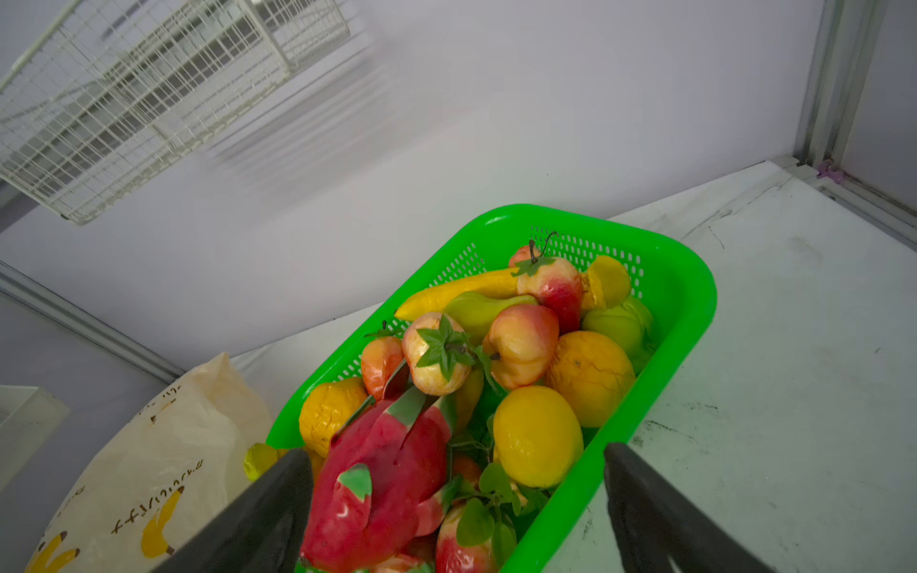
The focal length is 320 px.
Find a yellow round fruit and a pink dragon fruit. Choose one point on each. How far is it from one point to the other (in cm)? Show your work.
Yellow round fruit: at (536, 428), depth ≈ 19.9 cm
Pink dragon fruit: at (383, 496), depth ≈ 20.3 cm
Offset in the image plane ≈ 10.4 cm
Depth offset = 20.3 - 19.9 = 0.4 cm
Straight-line distance = sqrt(offset in the image plane^2 + depth offset^2) = sqrt(10.4^2 + 0.4^2) = 10.4 cm
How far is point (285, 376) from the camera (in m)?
0.537
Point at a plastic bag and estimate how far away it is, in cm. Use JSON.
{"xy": [164, 476], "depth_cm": 32.0}
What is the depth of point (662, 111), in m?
0.382
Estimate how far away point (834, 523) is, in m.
0.196
